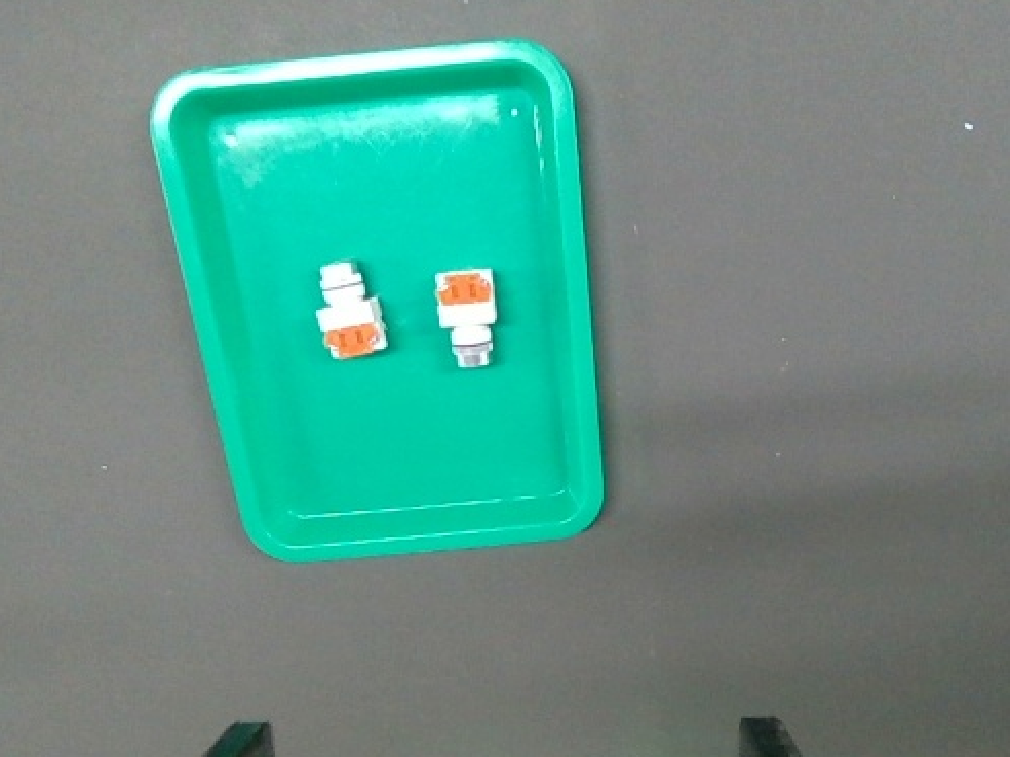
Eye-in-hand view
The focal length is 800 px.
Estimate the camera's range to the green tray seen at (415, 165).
approx. 0.528m
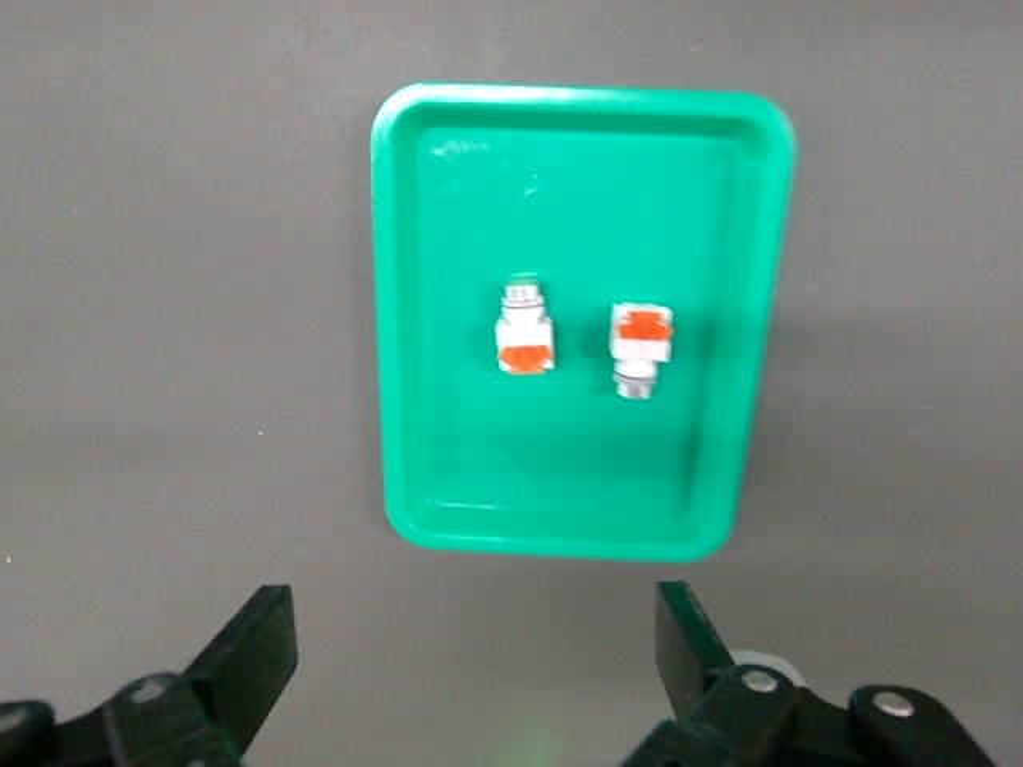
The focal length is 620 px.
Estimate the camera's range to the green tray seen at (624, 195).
approx. 0.419m
